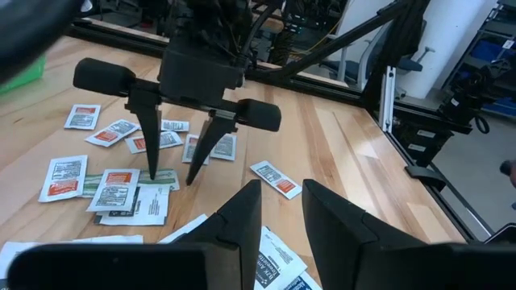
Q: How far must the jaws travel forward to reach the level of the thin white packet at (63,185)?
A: 112 mm
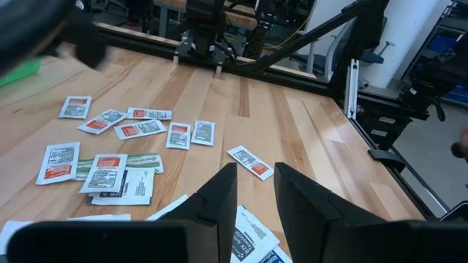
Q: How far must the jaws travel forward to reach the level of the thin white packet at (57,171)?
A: 110 mm
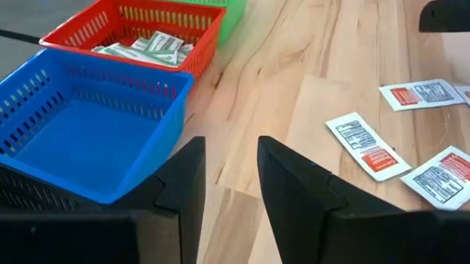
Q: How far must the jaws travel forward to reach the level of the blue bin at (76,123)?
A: 157 mm
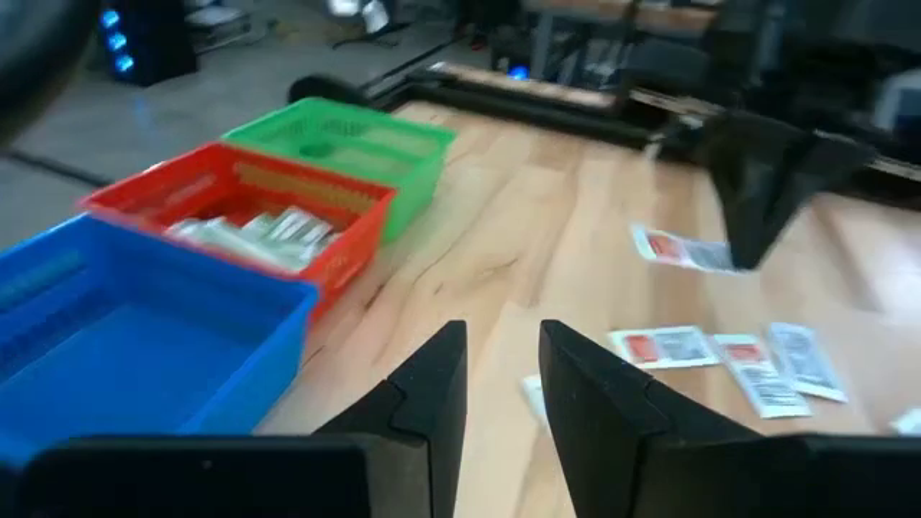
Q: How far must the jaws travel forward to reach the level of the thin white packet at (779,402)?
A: 126 mm
